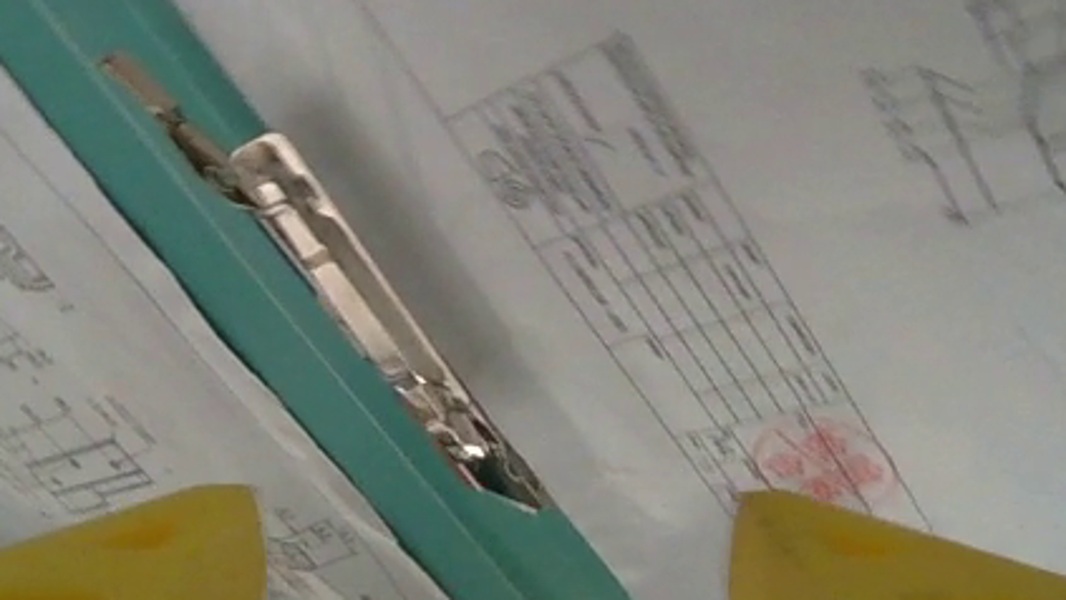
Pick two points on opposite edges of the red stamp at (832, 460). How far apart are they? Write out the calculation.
Real size ≈ 2.5 cm
Edges: (754, 441), (896, 477)
Size in the image = √((896 - 754)² + (477 - 441)²) = 146 px
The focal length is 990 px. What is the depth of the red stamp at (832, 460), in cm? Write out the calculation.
Distance = focal length × real size / size in the image = 990 × 2.5 / 146 = 17.0 cm
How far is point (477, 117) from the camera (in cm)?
16.0
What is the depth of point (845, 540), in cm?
7.9
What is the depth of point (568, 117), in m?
0.154
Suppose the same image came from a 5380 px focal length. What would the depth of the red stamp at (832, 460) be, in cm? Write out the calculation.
Distance = focal length × real size / size in the image = 5380 × 2.5 / 146 = 92.1 cm
